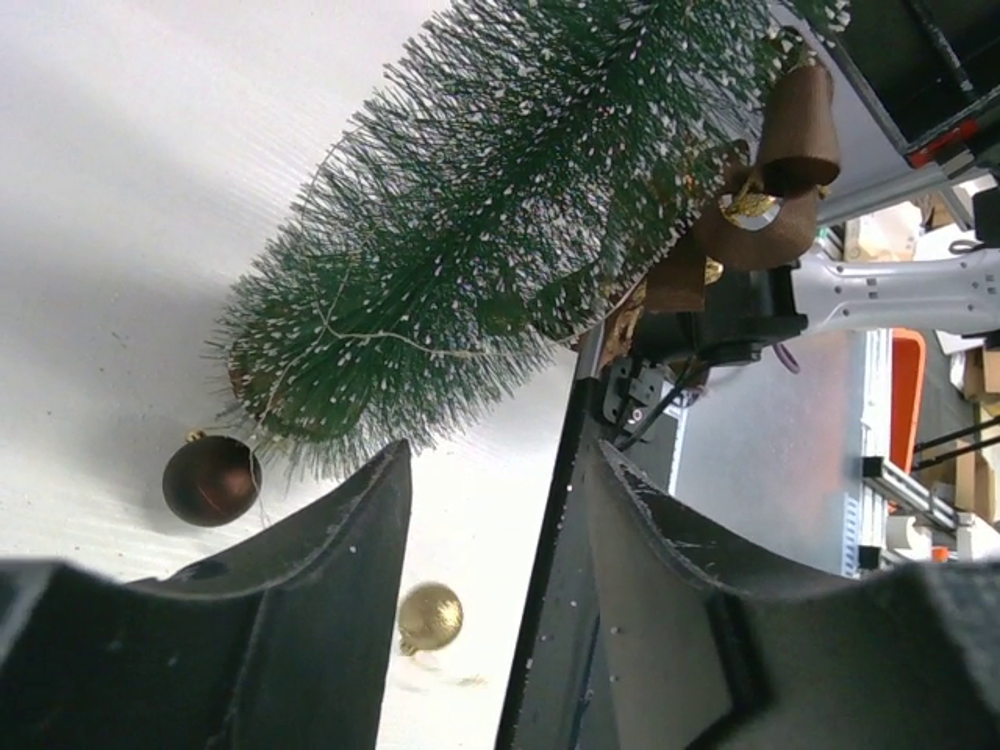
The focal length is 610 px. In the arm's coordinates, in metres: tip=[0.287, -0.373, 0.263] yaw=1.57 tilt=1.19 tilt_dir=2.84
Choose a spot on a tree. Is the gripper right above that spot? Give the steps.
Tree: at (533, 157)
Spot straight below the gripper: (257, 487)
Gap right in the picture ~ 0.022 m
Gap up in the picture ~ 0.093 m
Picture right, in the arm's axes = (cos(yaw), sin(yaw)) = (cos(1.57), sin(1.57)) = (0.001, 1.000)
Picture up, in the arm's axes = (-sin(yaw), cos(yaw)) = (-1.000, 0.001)
Move = gap right * picture right + gap up * picture up = 0.022 * (0.001, 1.000) + 0.093 * (-1.000, 0.001) = (-0.093, 0.022) m
New position = tip + move = (0.287, -0.373) + (-0.093, 0.022) = (0.194, -0.351) m
Distance to move = sqrt((-0.093)**2 + 0.022**2) = 0.096 m
Lined up (within 0.02 m)? 0.096 >= 0.02, so no
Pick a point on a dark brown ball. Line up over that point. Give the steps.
Dark brown ball: at (213, 477)
Spot straight below the gripper: (257, 487)
Gap right in the picture ~ -0.024 m
Gap up in the picture ~ 0.004 m
Picture right, in the arm's axes = (cos(yaw), sin(yaw)) = (cos(1.57), sin(1.57)) = (0.001, 1.000)
Picture up, in the arm's axes = (-sin(yaw), cos(yaw)) = (-1.000, 0.001)
Move = gap right * picture right + gap up * picture up = -0.024 * (0.001, 1.000) + 0.004 * (-1.000, 0.001) = (-0.004, -0.024) m
New position = tip + move = (0.287, -0.373) + (-0.004, -0.024) = (0.283, -0.397) m
Distance to move = sqrt((-0.004)**2 + (-0.024)**2) = 0.024 m
Lined up before the move (within 0.02 m)? 0.024 >= 0.02, so no
